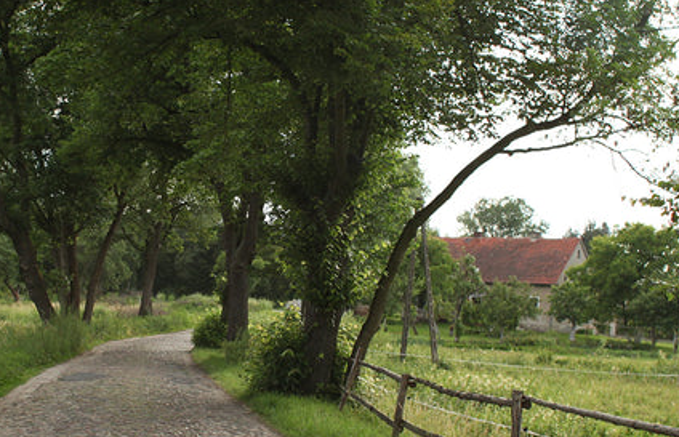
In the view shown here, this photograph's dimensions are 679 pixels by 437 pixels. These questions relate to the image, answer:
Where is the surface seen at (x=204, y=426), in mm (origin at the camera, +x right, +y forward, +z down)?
(-1959, 12900, 2992)

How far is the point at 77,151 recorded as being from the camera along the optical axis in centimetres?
2476

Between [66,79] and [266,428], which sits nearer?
[266,428]

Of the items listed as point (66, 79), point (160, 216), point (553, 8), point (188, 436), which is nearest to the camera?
point (188, 436)

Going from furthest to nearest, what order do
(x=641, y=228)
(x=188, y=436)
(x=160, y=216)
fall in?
1. (x=641, y=228)
2. (x=160, y=216)
3. (x=188, y=436)

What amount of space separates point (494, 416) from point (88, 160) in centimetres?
1259

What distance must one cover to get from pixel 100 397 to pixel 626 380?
2264cm

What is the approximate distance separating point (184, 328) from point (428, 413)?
1390 inches

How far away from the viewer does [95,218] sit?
104 feet

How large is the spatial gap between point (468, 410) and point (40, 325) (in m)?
12.0

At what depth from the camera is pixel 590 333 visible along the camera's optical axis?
71.5 metres

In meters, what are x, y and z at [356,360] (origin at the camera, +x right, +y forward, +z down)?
(0.24, 15.75, 2.44)

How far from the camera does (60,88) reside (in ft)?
81.7

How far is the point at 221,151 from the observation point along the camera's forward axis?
1835 centimetres

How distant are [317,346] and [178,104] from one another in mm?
8584

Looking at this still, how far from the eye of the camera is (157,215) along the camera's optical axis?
122 feet

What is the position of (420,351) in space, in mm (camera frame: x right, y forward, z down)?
(3567, 42631, 6103)

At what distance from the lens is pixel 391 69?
13.2 metres

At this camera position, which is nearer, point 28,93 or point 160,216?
point 28,93

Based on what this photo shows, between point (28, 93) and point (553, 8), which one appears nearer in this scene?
point (553, 8)

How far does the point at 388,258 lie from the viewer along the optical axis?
1732 cm

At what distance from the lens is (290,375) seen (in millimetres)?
16302

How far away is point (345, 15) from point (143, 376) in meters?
9.88
